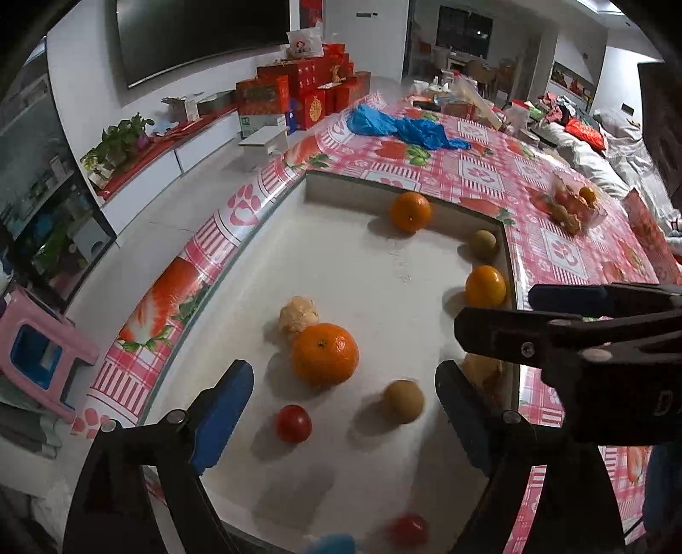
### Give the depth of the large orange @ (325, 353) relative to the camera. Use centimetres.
14.2 cm

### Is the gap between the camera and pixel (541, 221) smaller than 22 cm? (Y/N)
N

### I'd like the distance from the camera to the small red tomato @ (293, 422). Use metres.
0.130 m

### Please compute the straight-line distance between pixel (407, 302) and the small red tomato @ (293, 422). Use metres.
0.122 m

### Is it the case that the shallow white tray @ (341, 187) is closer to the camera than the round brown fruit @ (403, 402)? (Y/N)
N

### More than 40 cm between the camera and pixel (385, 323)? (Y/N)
N

